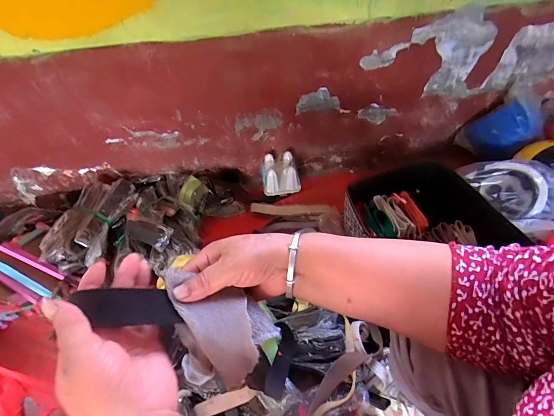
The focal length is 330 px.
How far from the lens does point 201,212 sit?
3.491 feet

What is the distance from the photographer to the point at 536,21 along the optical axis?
921mm

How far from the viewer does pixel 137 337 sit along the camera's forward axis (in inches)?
11.26

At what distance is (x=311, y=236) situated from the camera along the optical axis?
0.33m

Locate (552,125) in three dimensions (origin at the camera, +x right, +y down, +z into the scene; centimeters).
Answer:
(90.1, -26.8, 108.9)

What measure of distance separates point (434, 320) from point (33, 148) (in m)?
1.17

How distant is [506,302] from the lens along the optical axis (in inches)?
11.08

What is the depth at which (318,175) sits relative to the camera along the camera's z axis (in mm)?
1209

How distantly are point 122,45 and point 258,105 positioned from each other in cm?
38.3

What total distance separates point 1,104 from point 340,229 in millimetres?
997

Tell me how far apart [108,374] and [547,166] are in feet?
3.63

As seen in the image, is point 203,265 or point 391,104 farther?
point 391,104

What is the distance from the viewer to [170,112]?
979 mm

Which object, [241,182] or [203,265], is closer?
[203,265]

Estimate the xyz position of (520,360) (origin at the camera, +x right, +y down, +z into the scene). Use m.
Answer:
(0.207, 0.130, 0.283)

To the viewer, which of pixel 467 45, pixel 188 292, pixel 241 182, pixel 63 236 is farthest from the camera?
pixel 241 182

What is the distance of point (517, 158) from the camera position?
3.217 feet

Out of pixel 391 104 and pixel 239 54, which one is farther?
pixel 391 104

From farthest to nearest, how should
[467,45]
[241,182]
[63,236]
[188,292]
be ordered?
[241,182] → [467,45] → [63,236] → [188,292]

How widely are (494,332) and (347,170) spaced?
96.7 centimetres

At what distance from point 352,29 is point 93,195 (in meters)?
0.86

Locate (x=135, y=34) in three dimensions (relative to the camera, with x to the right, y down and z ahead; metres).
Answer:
(-0.359, -0.441, 0.844)

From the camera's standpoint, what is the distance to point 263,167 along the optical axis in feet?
3.82
